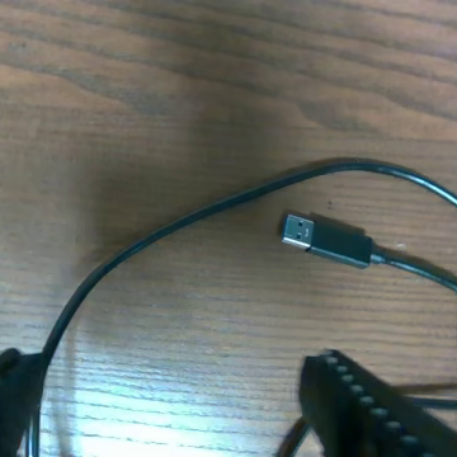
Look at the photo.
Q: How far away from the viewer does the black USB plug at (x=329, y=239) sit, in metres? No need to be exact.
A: It's 0.18 metres away.
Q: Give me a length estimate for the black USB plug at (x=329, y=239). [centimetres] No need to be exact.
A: About 4 centimetres.
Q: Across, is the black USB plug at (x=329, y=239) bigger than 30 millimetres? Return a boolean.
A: false
